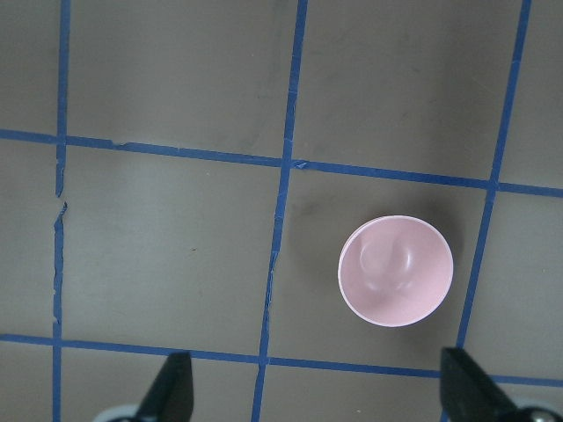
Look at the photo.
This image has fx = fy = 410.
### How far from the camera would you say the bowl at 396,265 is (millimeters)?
It's 474mm away.

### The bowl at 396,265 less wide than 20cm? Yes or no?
Yes.

